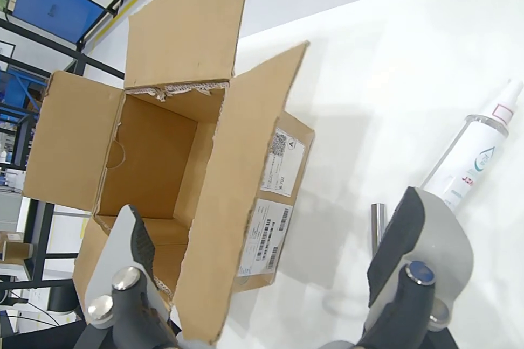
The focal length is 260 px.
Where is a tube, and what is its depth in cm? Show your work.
Location: (472, 154)
Edge pixels: (461, 129), (494, 151)
Span in pixels = sqrt((494 - 461)^2 + (151 - 129)^2) = 40 px
Real span ≈ 3.3 cm
Distance from the camera = focal length * real span / span in pixels = 260 * 3.3 / 40 = 21.4 cm
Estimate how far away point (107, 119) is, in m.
0.445
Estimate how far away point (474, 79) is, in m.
0.256
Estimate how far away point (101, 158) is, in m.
0.449
